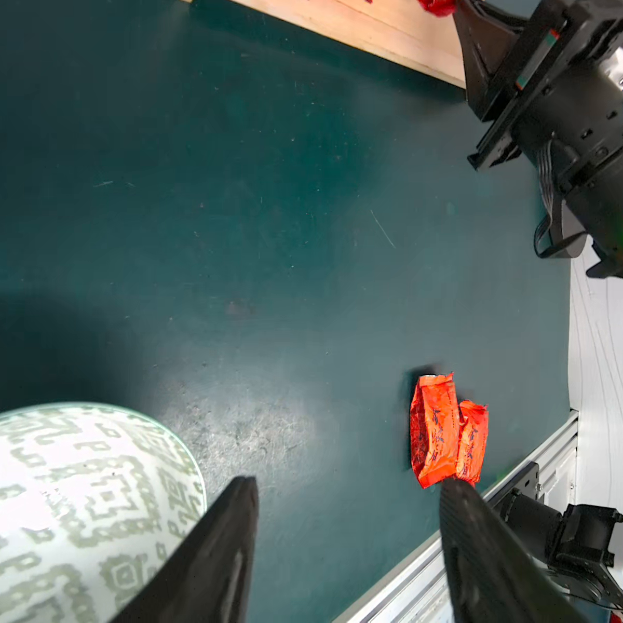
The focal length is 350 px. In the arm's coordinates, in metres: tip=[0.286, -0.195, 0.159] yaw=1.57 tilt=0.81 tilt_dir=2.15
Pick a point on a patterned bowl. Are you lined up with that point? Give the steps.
Patterned bowl: pixel (29, 520)
Spot straight below the gripper: (184, 382)
Error right in the image ≈ -0.070 m
Error up in the image ≈ -0.045 m
Image right, in the arm's axes = (cos(yaw), sin(yaw)) = (cos(1.57), sin(1.57)) = (0.001, 1.000)
Image up, in the arm's axes = (-sin(yaw), cos(yaw)) = (-1.000, 0.001)
Move = error right * image right + error up * image up = -0.070 * (0.001, 1.000) + (-0.045) * (-1.000, 0.001) = (0.045, -0.070) m
Goal = tip + move = (0.286, -0.195) + (0.045, -0.070) = (0.331, -0.265) m
Length of the move = sqrt(0.045^2 + (-0.070)^2) = 0.083 m
Lined up (within 0.02 m)? 0.083 >= 0.02, so no
